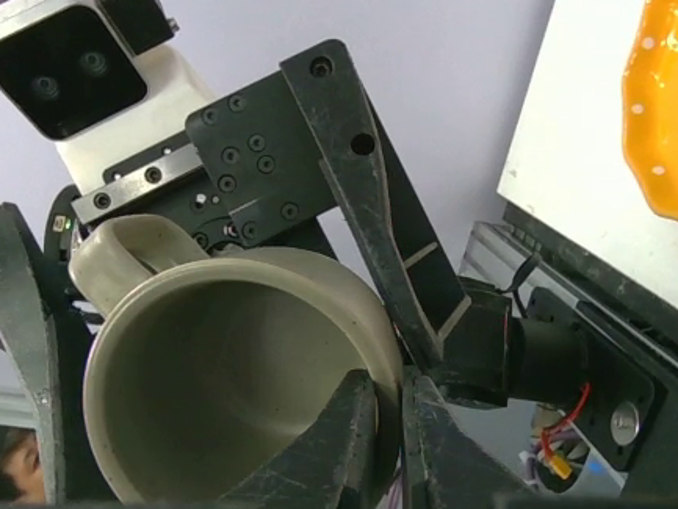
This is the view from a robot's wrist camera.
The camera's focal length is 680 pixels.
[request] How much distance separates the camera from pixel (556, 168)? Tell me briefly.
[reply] 62.9 centimeters.
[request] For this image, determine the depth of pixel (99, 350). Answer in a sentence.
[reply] It's about 14.2 centimeters away.
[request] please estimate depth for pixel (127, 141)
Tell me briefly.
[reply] Somewhere near 25.7 centimeters.
